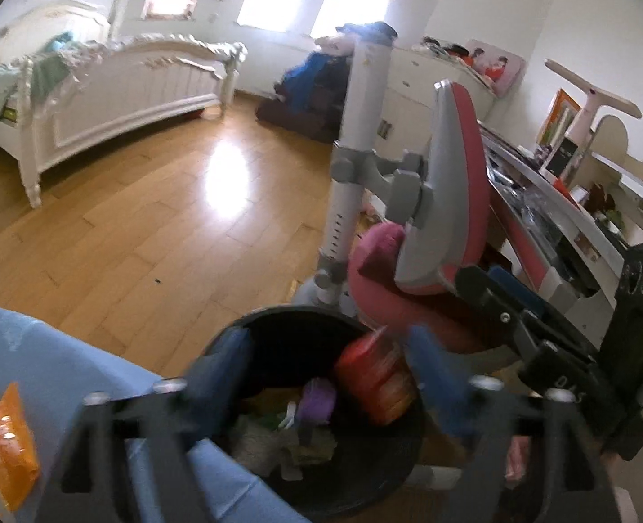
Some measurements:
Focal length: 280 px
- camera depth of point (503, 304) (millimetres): 117
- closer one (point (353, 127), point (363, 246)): point (353, 127)
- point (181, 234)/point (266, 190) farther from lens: point (266, 190)
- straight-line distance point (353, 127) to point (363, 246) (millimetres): 263
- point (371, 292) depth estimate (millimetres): 533
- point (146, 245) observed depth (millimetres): 888
